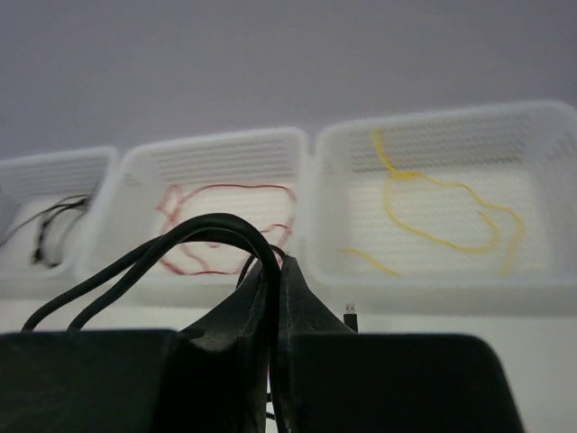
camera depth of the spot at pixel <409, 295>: 48 centimetres
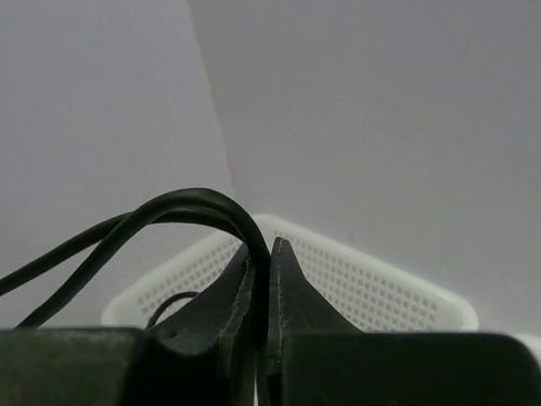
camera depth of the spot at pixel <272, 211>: 62 centimetres
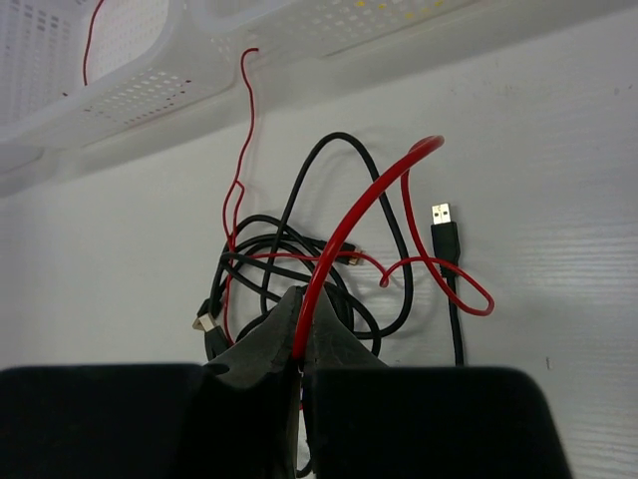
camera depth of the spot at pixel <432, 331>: 26 centimetres
